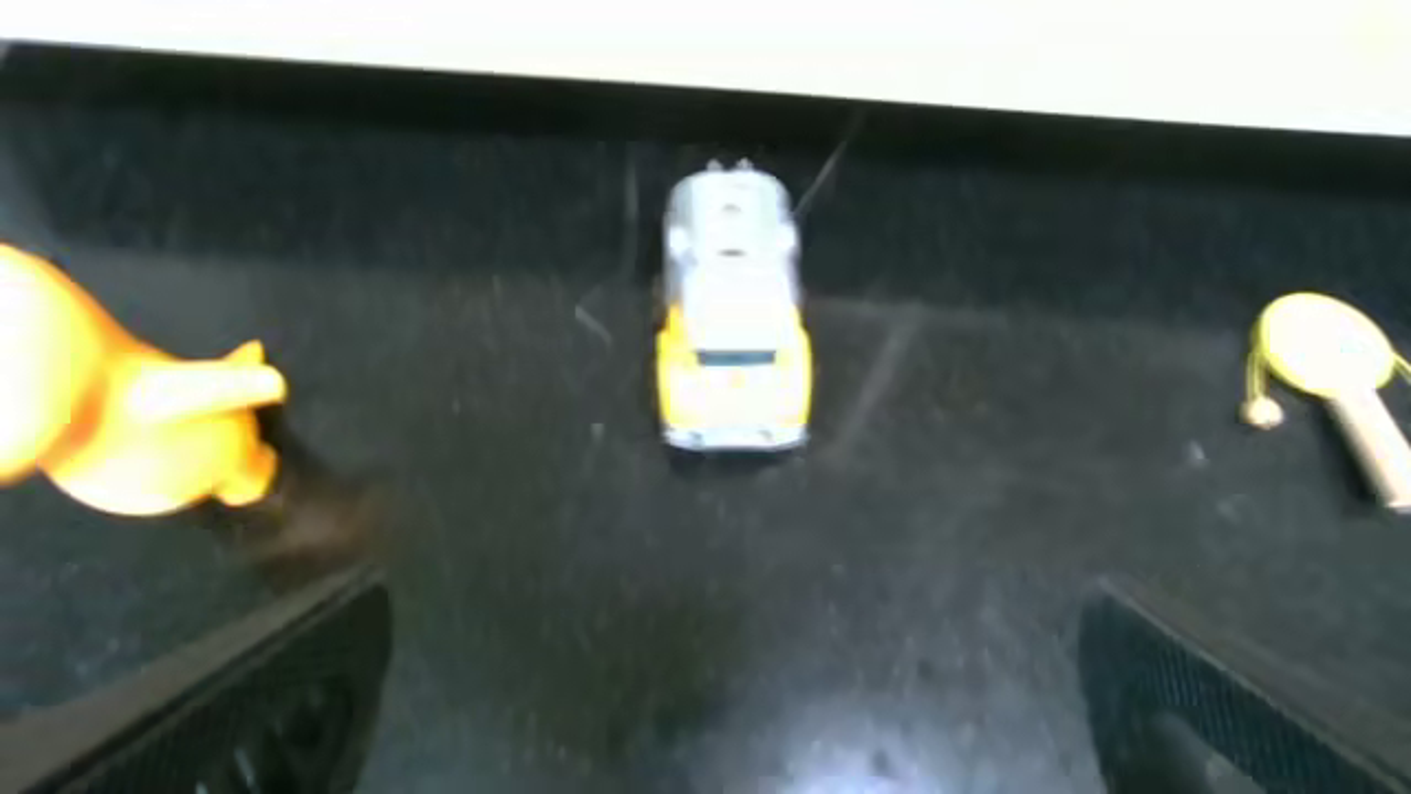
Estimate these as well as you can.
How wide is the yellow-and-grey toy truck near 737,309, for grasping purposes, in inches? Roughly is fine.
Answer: roughly 2 in
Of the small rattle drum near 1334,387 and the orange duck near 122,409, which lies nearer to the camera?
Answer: The orange duck is in front.
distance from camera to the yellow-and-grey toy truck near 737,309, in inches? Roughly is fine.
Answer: About 10 in.
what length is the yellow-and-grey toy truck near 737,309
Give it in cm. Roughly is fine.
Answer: Approximately 11 cm.
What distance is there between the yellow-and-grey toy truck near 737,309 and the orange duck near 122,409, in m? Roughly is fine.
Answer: ~0.20 m
